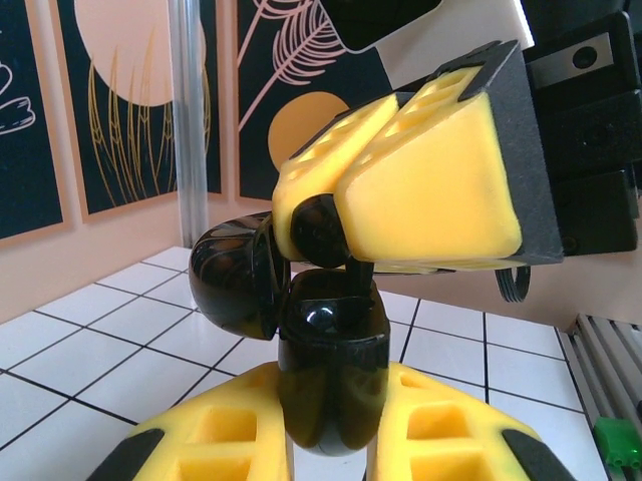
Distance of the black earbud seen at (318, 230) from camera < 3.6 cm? no
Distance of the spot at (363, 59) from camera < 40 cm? no
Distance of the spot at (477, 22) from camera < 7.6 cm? no
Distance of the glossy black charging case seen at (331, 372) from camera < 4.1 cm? no
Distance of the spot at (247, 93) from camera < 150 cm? yes
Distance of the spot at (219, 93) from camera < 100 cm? yes
